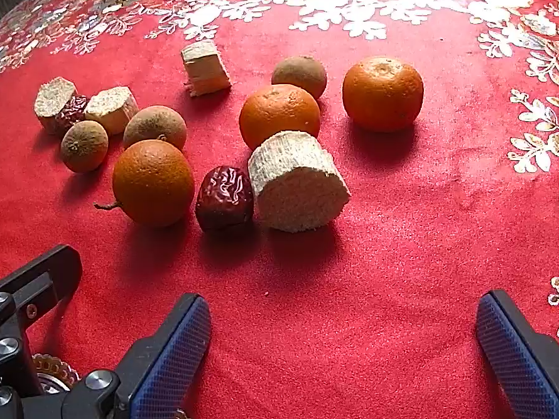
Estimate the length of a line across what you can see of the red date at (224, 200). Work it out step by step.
Actual span ~ 2.4 cm
Edge pixels: (224, 165), (224, 232)
Span in pixels = 232 - 165 = 67 px
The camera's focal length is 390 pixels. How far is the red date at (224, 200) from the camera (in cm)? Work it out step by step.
Distance = focal length * actual span / span in pixels = 390 * 2.4 / 67 = 14.0 cm
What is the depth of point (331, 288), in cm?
12.5
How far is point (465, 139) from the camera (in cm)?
16.2
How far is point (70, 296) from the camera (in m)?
0.124
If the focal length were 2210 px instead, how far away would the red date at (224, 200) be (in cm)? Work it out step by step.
Distance = focal length * actual span / span in pixels = 2210 * 2.4 / 67 = 79.2 cm
